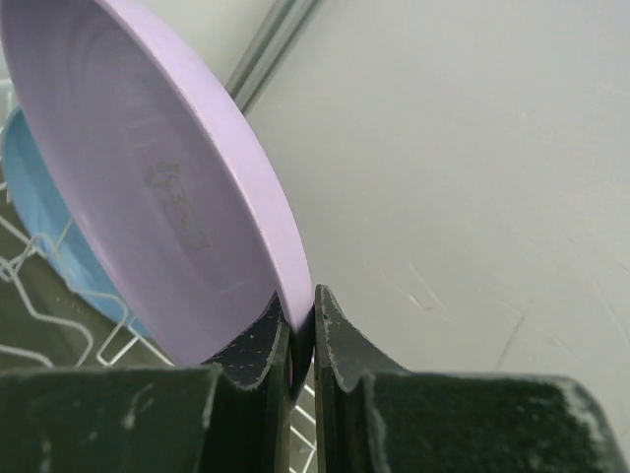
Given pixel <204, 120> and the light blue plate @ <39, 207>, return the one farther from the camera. the light blue plate @ <39, 207>
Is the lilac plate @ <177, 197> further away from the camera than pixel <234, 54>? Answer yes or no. no
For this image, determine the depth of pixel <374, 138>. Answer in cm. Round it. 42 cm
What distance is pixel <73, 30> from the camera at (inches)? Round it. 6 in
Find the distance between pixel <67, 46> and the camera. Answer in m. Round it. 0.16 m
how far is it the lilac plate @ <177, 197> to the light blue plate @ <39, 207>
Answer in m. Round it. 0.18 m
